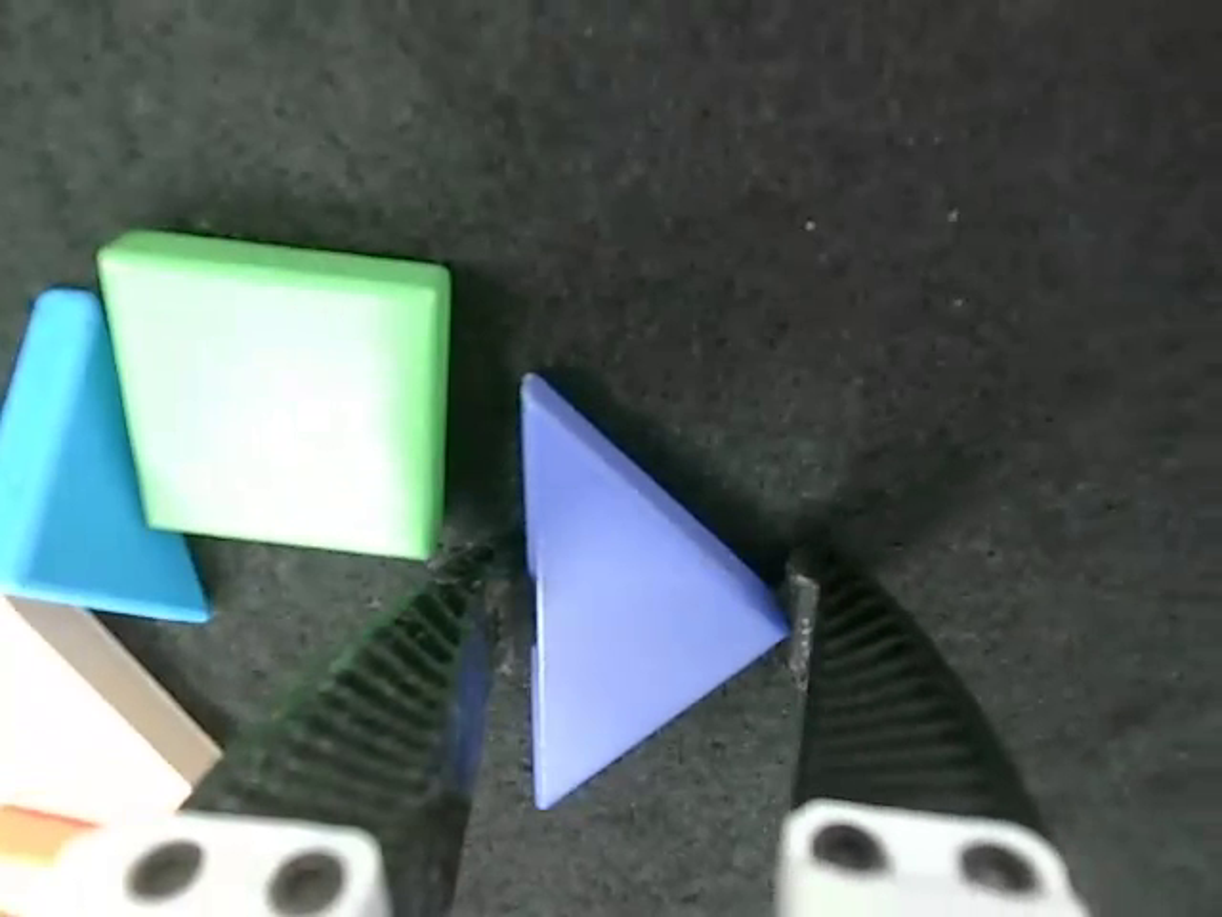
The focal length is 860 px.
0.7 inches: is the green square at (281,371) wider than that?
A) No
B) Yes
B
